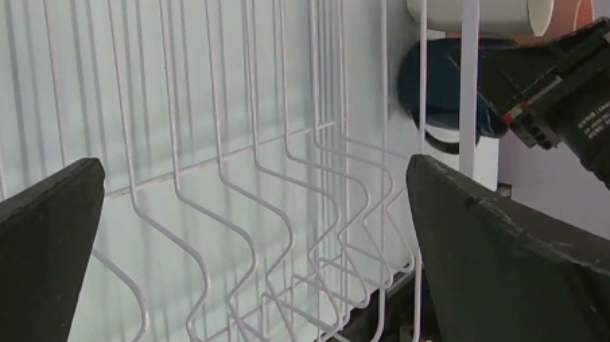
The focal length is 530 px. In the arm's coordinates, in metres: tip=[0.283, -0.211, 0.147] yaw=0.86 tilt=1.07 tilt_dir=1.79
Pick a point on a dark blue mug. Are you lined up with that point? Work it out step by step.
Dark blue mug: at (445, 74)
Where the gripper would land if it went straight down: (35, 124)
Error right in the picture ≈ 0.357 m
Error up in the picture ≈ 0.010 m
Picture right, in the arm's axes = (cos(yaw), sin(yaw)) = (cos(0.86), sin(0.86)) = (0.652, 0.758)
Picture up, in the arm's axes = (-sin(yaw), cos(yaw)) = (-0.758, 0.652)
Move = error right × picture right + error up × picture up = 0.357 × (0.652, 0.758) + 0.010 × (-0.758, 0.652) = (0.225, 0.277) m
New position = tip + move = (0.283, -0.211) + (0.225, 0.277) = (0.508, 0.066) m
Length of the move = √(0.225² + 0.277²) = 0.357 m
Lined up (within 0.02 m)? 0.357 ≥ 0.02, so no
